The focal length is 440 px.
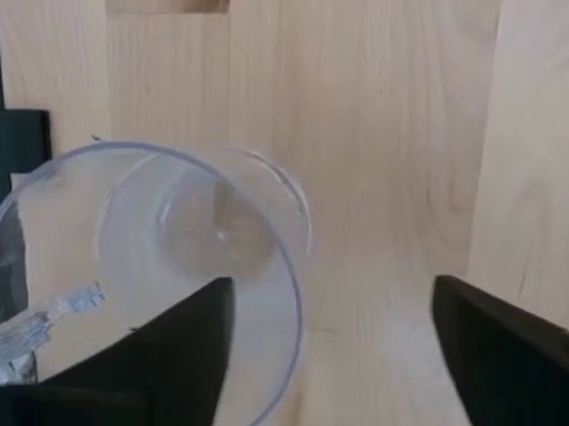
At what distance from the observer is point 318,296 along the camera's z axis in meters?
0.17

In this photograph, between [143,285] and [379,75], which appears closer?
[379,75]

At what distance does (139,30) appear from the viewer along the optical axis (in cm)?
16.5

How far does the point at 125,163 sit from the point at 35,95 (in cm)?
4.5

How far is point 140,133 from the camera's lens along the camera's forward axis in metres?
0.17

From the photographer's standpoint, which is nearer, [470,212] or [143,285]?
[470,212]

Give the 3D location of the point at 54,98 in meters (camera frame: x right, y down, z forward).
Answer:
(-0.091, -0.045, 0.174)

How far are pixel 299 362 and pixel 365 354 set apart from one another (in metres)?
0.03

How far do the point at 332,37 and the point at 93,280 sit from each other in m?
0.14

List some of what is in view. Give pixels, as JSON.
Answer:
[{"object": "clear handled cup", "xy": [147, 266]}]

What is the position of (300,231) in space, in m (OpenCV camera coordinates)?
(0.006, 0.007, 0.171)

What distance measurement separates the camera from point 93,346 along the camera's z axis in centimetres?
19.2

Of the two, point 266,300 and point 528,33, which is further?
point 266,300

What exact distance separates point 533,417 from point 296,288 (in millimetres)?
113

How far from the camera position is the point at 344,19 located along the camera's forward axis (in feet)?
0.51

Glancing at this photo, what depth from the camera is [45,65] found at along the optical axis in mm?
172

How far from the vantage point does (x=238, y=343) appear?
18.3 cm

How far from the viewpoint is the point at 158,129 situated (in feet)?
0.56
